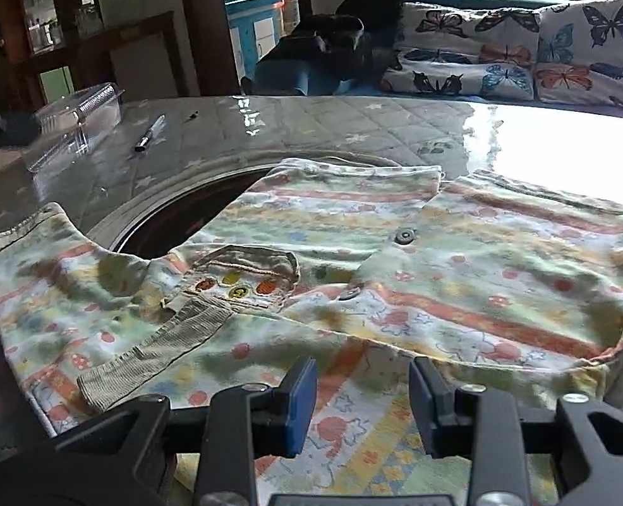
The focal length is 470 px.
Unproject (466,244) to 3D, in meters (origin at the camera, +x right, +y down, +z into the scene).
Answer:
(0.102, -0.005, 0.297)

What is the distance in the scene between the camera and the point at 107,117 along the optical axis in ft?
2.218

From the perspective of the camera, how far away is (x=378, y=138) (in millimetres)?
479

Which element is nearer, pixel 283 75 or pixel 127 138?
pixel 127 138

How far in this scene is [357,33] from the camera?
148.7 cm

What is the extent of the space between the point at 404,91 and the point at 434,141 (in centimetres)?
134.5

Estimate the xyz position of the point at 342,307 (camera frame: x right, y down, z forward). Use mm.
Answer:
(17, 30, 257)

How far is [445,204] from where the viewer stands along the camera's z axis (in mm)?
340

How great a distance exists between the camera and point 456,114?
0.518m

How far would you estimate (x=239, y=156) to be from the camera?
0.494m

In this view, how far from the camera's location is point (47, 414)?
8.59 inches

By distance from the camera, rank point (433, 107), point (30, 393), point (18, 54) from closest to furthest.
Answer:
point (30, 393), point (433, 107), point (18, 54)

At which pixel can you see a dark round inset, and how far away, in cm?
(185, 208), 41.8 cm

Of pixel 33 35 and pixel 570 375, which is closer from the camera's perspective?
pixel 570 375

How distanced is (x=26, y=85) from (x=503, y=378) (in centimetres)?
425.1

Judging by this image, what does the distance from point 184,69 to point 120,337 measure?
279.2cm

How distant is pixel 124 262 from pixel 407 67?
161.8cm

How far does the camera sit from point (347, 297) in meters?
0.268
